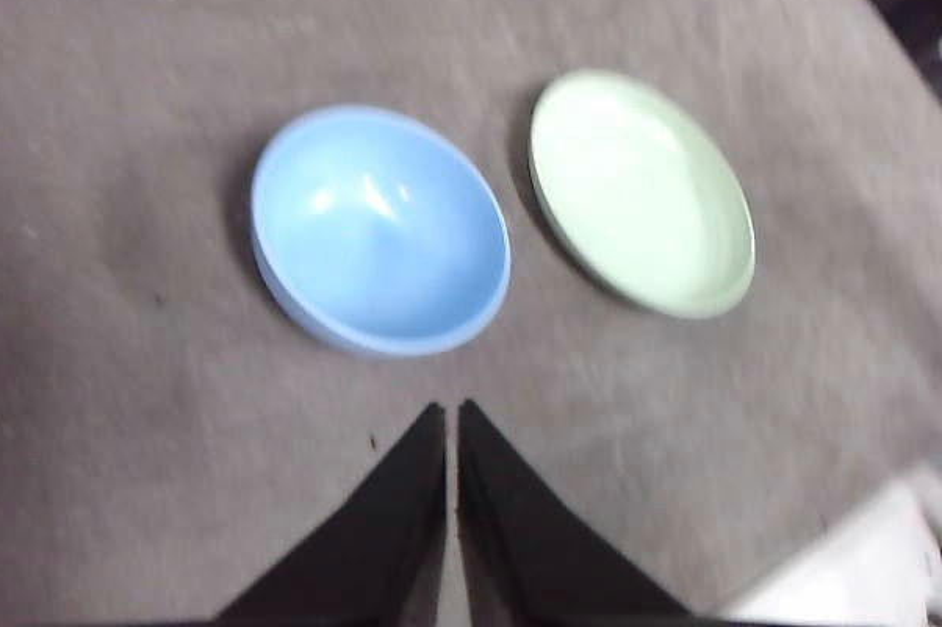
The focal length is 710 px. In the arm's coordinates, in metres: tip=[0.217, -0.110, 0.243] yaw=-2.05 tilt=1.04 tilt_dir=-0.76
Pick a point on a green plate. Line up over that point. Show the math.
Green plate: pixel (637, 189)
Where the gripper would land: (222, 620)
Offset right in the image ≈ 0.250 m
Offset up in the image ≈ 0.304 m
Image right, in the arm's axes = (cos(yaw), sin(yaw)) = (cos(-2.05), sin(-2.05)) = (-0.461, -0.887)
Image up, in the arm's axes = (-sin(yaw), cos(yaw)) = (0.887, -0.461)
Move = offset right × image right + offset up × image up = 0.250 × (-0.461, -0.887) + 0.304 × (0.887, -0.461) = (0.154, -0.362) m
New position = tip + move = (0.217, -0.110) + (0.154, -0.362) = (0.371, -0.472) m
Distance to move = √(0.154² + (-0.362)²) = 0.393 m
Lined up already (within 0.02 m)? 0.393 ≥ 0.02, so no
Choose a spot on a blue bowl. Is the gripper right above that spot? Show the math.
Blue bowl: pixel (384, 247)
Where the gripper would land: (222, 620)
Offset right in the image ≈ 0.051 m
Offset up in the image ≈ 0.189 m
Image right, in the arm's axes = (cos(yaw), sin(yaw)) = (cos(-2.05), sin(-2.05)) = (-0.461, -0.887)
Image up, in the arm's axes = (-sin(yaw), cos(yaw)) = (0.887, -0.461)
Move = offset right × image right + offset up × image up = 0.051 × (-0.461, -0.887) + 0.189 × (0.887, -0.461) = (0.144, -0.132) m
New position = tip + move = (0.217, -0.110) + (0.144, -0.132) = (0.361, -0.242) m
Distance to move = √(0.144² + (-0.132)²) = 0.195 m
Lined up (within 0.02 m)? 0.195 ≥ 0.02, so no
